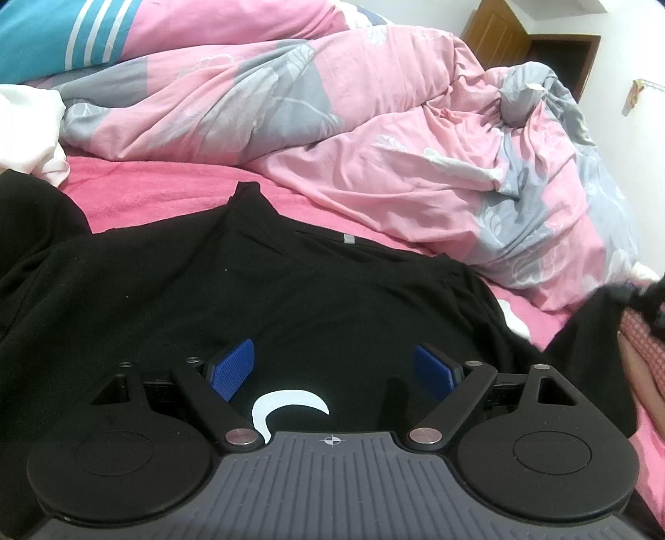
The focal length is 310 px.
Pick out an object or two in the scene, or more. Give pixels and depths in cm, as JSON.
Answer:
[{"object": "black T-shirt", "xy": [258, 307], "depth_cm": 16.1}, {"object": "pink bed sheet", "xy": [136, 182], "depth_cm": 21.7}]

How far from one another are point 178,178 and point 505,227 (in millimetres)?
355

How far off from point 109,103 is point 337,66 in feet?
0.903

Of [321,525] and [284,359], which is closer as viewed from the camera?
[321,525]

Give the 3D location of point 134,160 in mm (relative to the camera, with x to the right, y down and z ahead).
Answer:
(-193, -107, 241)

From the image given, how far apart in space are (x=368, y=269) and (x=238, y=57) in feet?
0.950

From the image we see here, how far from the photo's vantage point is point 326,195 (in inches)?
12.87

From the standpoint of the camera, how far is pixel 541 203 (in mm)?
328

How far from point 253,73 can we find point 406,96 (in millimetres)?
226

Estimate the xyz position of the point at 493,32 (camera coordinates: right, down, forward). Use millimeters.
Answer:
(1142, -1705, 1478)

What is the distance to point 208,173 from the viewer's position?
273 mm

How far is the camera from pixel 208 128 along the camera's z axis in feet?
0.876

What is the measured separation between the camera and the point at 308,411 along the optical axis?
12.5cm

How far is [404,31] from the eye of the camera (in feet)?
1.240

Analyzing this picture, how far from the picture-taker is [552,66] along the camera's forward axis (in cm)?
146.2

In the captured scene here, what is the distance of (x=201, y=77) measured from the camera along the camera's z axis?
10.24 inches

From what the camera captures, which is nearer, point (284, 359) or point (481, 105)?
point (284, 359)

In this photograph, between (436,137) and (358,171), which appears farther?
(436,137)
